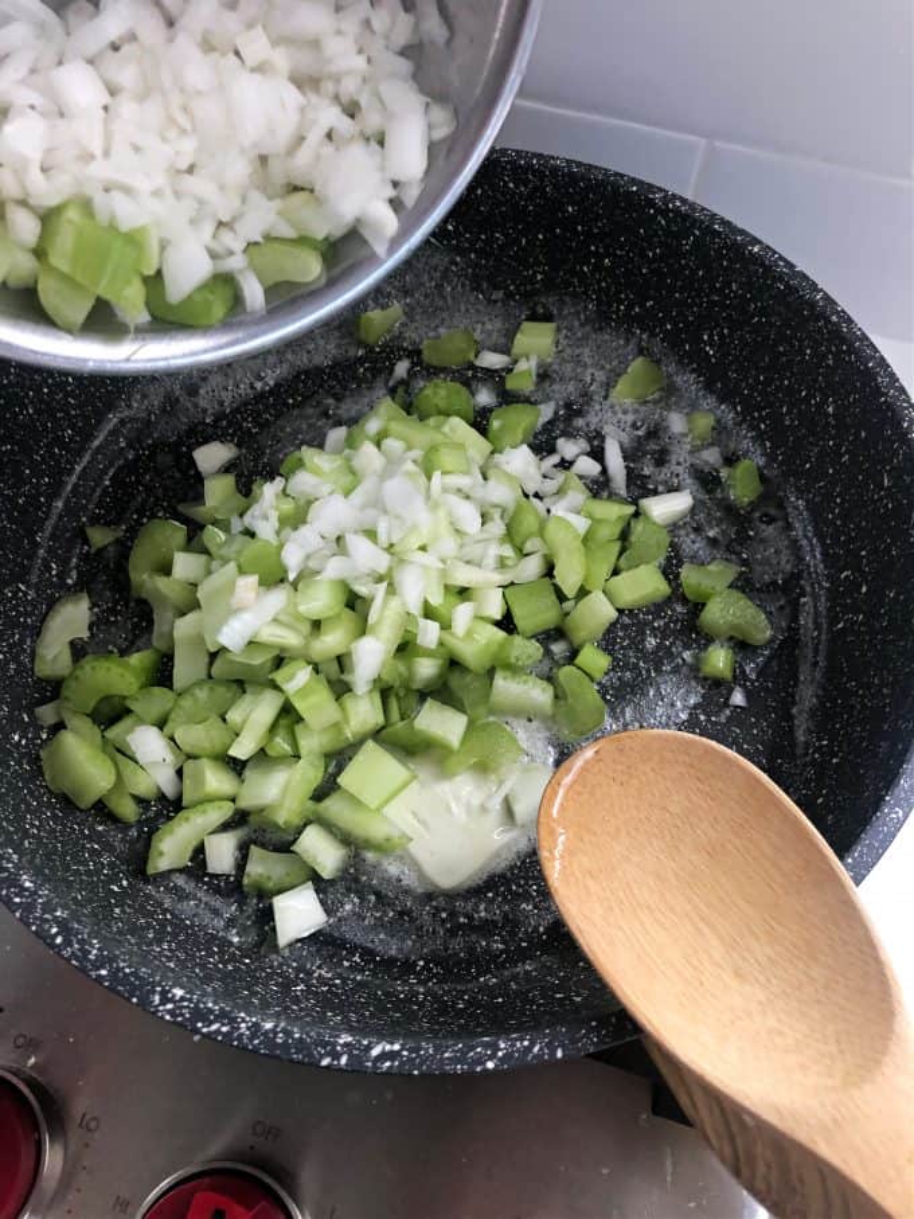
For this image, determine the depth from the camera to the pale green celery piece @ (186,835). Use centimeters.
40.5 centimeters

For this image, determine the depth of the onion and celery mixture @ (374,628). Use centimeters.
41.3 centimeters

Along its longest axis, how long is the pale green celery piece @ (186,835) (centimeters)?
2.5 centimeters

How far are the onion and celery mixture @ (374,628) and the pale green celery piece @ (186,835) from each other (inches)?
2.6 inches

